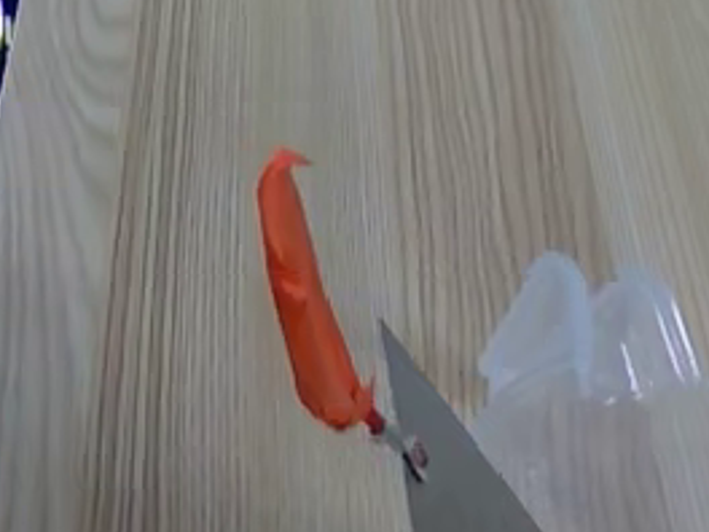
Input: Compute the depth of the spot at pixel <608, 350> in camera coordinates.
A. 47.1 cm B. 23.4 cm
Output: B
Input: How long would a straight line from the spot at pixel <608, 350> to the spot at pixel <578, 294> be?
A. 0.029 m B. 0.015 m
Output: B
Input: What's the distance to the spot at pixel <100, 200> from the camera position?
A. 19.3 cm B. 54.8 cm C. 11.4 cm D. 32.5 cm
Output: D
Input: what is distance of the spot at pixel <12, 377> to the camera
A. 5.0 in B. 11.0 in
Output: B
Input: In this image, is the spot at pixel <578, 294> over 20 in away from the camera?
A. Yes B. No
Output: B
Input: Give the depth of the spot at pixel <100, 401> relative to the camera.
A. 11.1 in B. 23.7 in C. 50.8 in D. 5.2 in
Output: A
